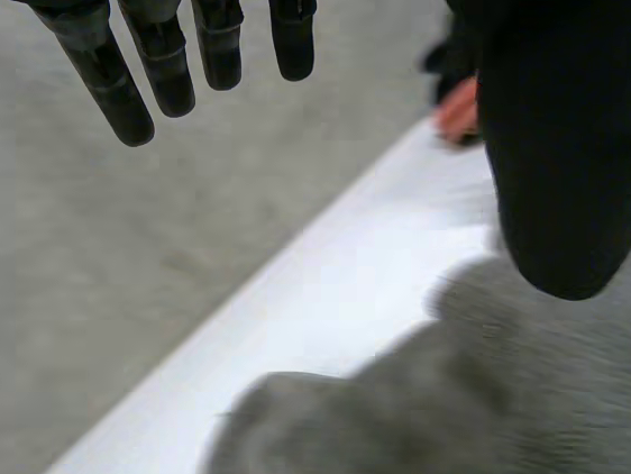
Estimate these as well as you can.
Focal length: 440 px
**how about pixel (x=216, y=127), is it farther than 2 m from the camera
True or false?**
False

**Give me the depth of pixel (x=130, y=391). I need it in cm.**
Approximately 66 cm

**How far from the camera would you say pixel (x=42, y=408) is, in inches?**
Approximately 24 in

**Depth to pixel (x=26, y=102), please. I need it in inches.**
Approximately 24 in

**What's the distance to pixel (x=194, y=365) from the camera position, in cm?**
Approximately 58 cm

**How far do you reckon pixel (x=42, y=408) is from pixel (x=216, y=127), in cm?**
Approximately 50 cm

